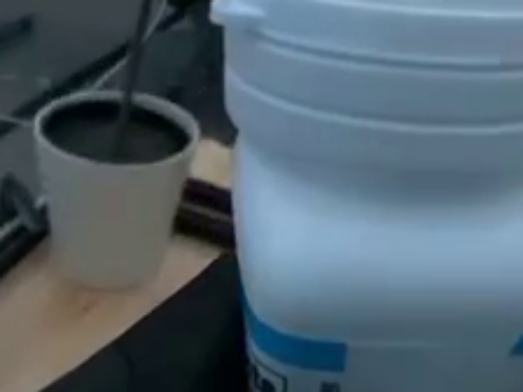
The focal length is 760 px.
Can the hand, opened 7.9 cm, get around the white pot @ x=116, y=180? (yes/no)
No
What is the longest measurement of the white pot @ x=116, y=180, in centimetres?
17.3 cm
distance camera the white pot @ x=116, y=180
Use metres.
0.592 m
